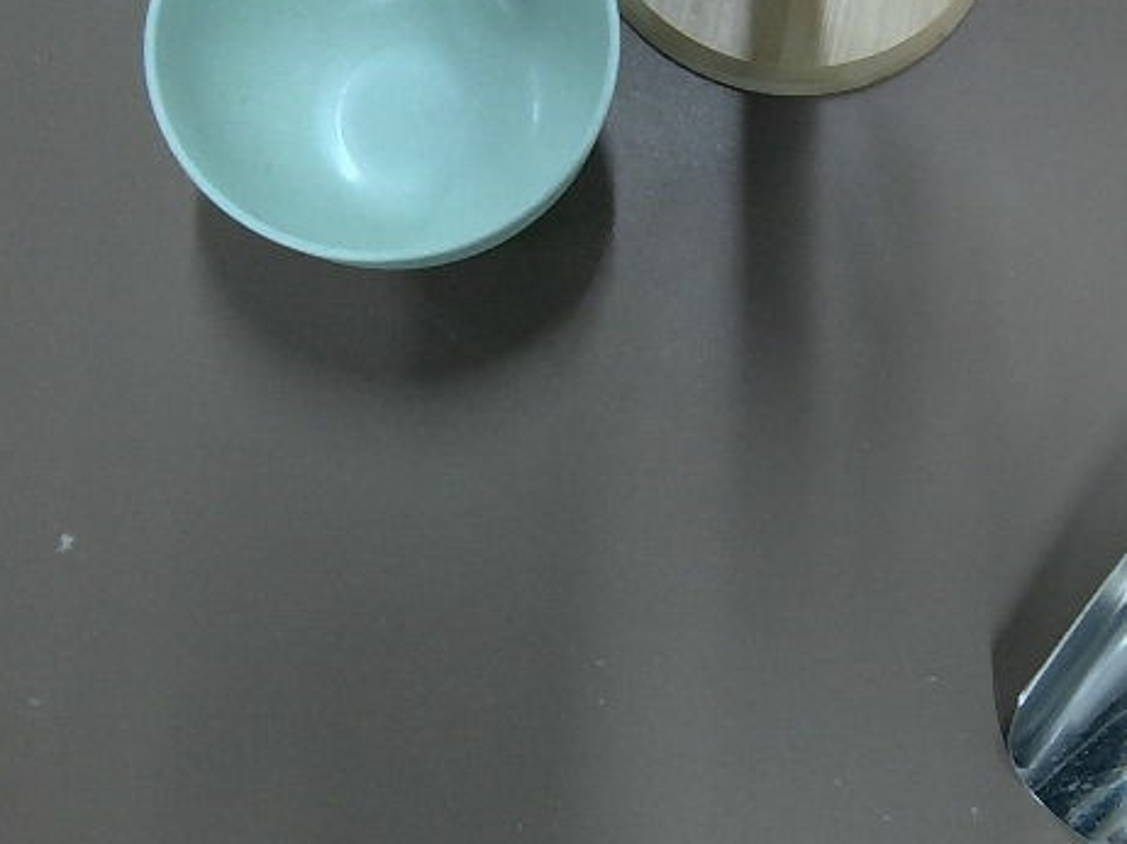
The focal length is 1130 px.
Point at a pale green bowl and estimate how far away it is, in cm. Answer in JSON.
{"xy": [384, 37], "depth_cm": 37.0}
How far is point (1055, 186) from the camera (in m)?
0.388
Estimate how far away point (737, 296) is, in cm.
37.6
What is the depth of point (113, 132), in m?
0.372
